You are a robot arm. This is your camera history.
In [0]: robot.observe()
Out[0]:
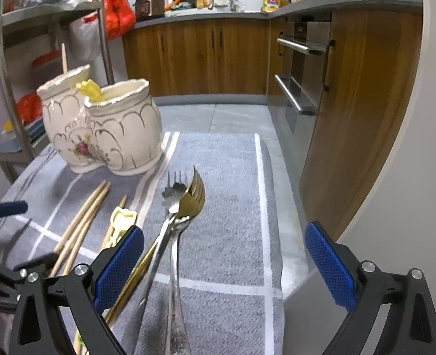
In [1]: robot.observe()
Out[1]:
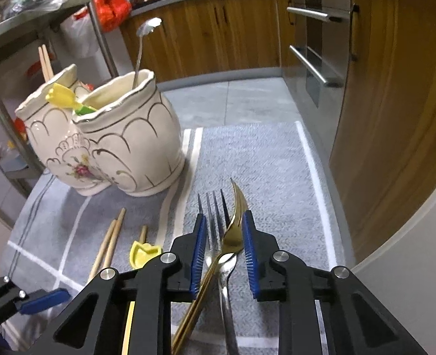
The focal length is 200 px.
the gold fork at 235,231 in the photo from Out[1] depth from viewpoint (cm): 13.2
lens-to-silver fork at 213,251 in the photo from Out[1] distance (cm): 14.1
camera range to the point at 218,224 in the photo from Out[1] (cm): 15.5
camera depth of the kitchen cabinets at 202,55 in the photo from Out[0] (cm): 136.7
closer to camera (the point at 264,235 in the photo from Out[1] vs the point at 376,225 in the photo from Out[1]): point at 264,235 in the photo from Out[1]
